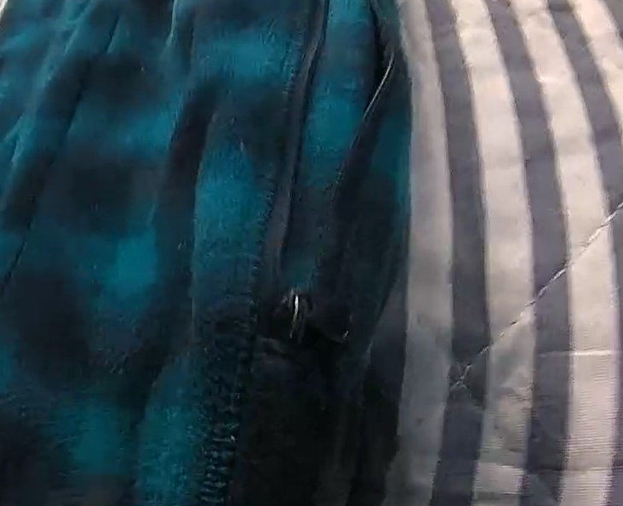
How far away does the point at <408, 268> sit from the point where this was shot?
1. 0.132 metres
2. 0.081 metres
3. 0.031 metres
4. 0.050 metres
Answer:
1. 0.132 metres
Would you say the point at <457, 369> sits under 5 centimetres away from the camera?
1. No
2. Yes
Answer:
1. No
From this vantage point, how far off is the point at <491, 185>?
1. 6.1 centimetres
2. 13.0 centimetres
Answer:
2. 13.0 centimetres
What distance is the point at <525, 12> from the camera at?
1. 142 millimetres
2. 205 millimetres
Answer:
1. 142 millimetres
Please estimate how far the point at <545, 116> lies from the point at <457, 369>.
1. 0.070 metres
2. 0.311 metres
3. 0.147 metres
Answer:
1. 0.070 metres
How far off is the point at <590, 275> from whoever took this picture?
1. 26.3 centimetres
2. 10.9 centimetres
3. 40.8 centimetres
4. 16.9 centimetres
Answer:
2. 10.9 centimetres
